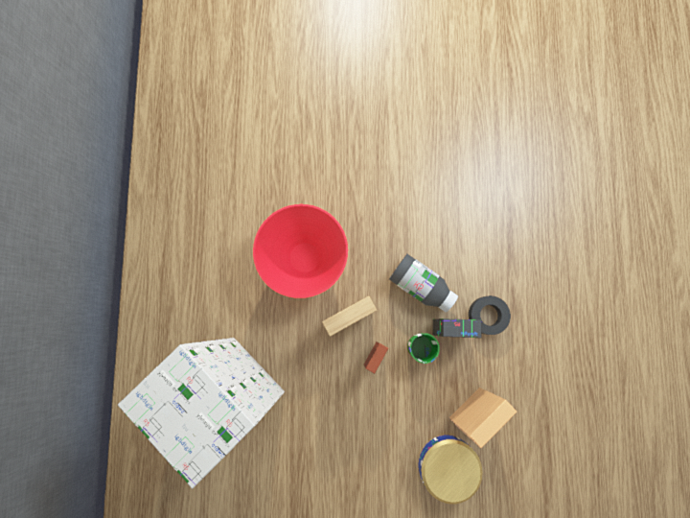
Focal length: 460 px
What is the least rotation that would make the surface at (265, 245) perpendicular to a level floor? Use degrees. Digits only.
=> 28
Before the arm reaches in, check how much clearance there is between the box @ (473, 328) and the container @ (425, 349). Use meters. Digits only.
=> 0.005
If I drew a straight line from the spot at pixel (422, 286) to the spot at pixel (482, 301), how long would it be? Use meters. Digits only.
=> 0.100
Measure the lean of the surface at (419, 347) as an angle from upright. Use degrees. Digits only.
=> 90
